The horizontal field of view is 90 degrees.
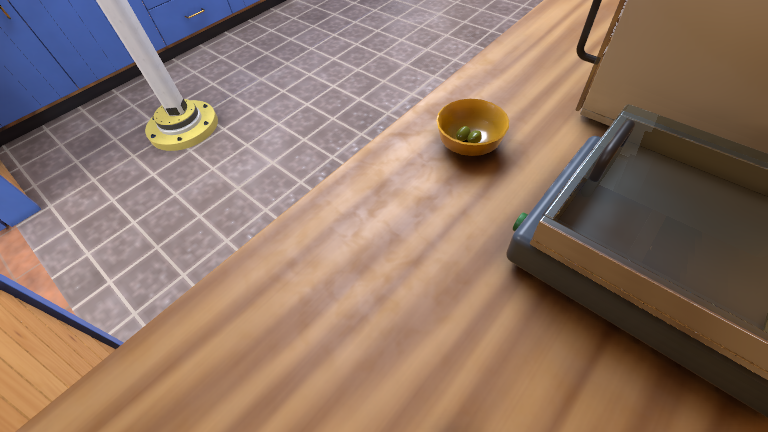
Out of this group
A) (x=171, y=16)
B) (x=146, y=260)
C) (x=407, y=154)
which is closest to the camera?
(x=407, y=154)

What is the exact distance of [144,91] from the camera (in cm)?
230.0

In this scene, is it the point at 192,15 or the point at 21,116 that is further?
the point at 192,15

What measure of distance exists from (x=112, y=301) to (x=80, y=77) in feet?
4.732

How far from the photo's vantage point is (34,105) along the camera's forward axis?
2035 mm

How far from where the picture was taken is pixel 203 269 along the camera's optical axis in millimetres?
1517

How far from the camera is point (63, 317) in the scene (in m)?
0.934

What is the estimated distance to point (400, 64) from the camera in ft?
7.556

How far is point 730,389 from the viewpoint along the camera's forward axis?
327mm

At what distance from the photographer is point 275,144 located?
76.31 inches

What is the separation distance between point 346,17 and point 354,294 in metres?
2.730

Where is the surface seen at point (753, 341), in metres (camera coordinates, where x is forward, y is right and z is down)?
(0.281, 0.272, 0.092)

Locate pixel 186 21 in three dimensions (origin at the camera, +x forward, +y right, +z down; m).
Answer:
(2.398, -1.239, -1.220)

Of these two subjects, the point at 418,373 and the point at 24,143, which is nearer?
the point at 418,373

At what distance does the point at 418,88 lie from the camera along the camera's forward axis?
2148 millimetres

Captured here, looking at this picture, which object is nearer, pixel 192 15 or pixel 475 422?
pixel 475 422

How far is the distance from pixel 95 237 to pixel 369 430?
1796 millimetres

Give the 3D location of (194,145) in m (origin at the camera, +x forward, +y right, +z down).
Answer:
(1.970, -0.977, -0.363)

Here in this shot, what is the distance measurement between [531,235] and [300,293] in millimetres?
257

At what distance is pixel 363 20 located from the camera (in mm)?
2660

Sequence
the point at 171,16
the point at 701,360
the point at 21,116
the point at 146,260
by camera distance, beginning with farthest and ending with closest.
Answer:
the point at 171,16
the point at 21,116
the point at 146,260
the point at 701,360

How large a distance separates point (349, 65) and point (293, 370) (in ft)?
7.314

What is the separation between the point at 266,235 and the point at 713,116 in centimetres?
56.4
